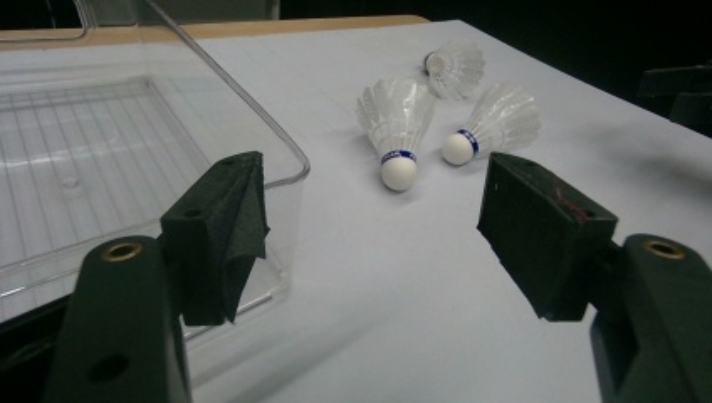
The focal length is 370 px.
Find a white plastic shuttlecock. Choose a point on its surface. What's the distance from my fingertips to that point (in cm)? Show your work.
Where the fingertips would meet: pixel (372, 186), depth: about 10.8 cm
White plastic shuttlecock: pixel (397, 103), depth: about 26.7 cm
Forward = object depth - fingertip depth = 26.7 - 10.8 = 15.9 cm
Right of the fingertips: about 2.5 cm
Down from the fingertips: about -6.8 cm
Straight-line distance = sqrt(forward^2 + right^2 + down^2) = sqrt(15.9^2 + 2.5^2 + (-6.8)^2) = 17.5 cm
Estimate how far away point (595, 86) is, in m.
0.57
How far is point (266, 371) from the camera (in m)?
0.15
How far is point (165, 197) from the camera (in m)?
0.22
